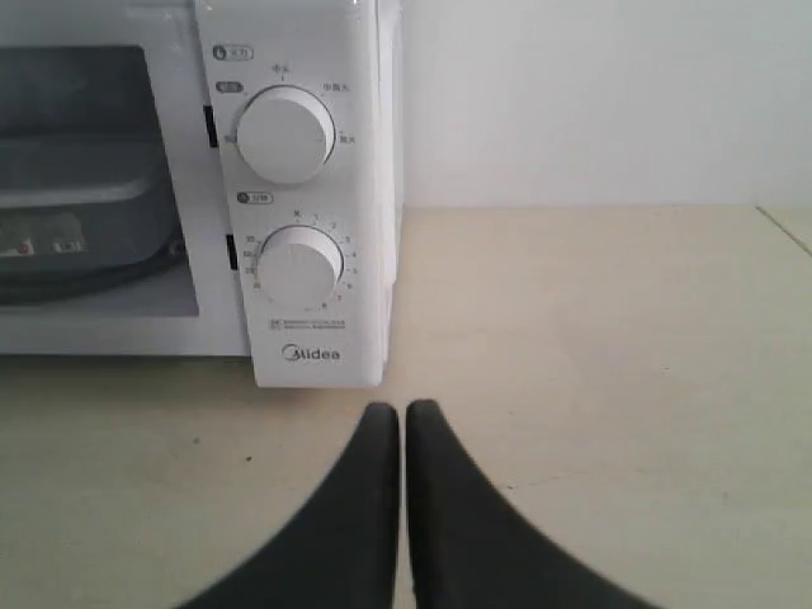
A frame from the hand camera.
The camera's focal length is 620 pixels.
> one of the dials, width
about 4.6 centimeters
> camera to the dials distance pls
about 30.2 centimeters
